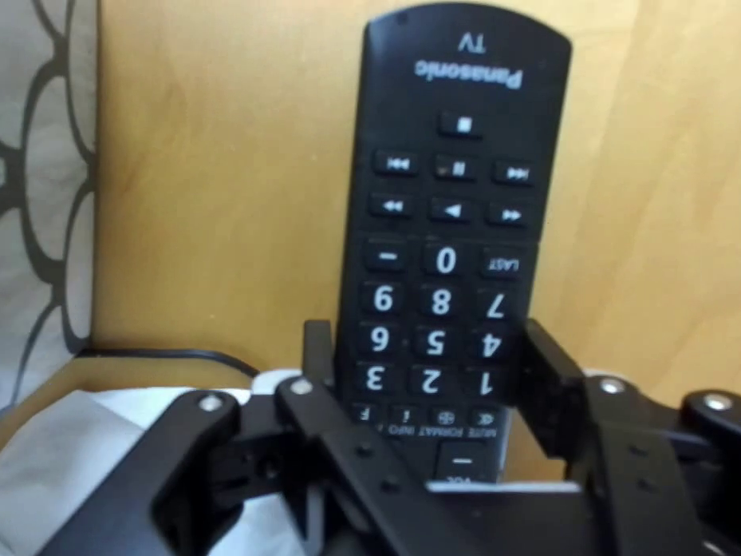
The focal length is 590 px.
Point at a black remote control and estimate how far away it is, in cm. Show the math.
Pixel: (466, 65)
Endpoints: (347, 225), (536, 255)
Apparent size = √((536 - 347)² + (255 - 225)²) = 191 px
Physical size ≈ 5.0 cm
Distance from the camera = focal length · physical size / apparent size = 590 · 5.0 / 191 = 15.4 cm
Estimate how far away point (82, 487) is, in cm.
18.4
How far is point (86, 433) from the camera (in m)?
0.19
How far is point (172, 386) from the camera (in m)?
0.20
